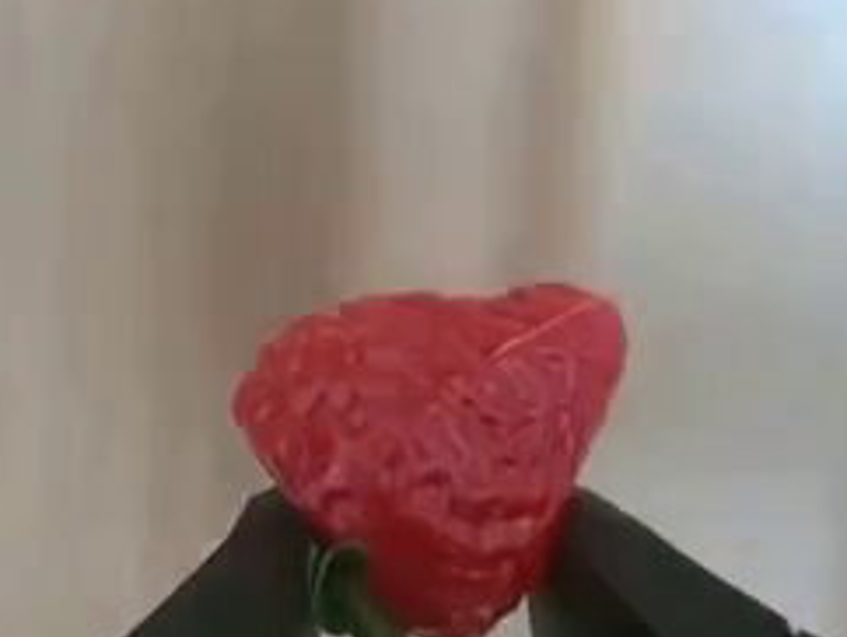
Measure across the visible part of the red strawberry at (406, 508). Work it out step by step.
Physical span ≈ 2.6 cm
Opposite edges: (260, 456), (547, 559)
Span in pixels = √((547 − 260)² + (559 − 456)²) = 305 px
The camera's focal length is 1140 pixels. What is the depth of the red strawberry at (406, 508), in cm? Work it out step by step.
Depth = focal length × physical span / span in pixels = 1140 × 2.6 / 305 = 9.7 cm
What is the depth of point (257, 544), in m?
0.09
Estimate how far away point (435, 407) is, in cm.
9.3
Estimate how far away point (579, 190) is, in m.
0.13
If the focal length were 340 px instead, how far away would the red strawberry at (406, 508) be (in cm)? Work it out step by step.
Depth = focal length × physical span / span in pixels = 340 × 2.6 / 305 = 2.9 cm
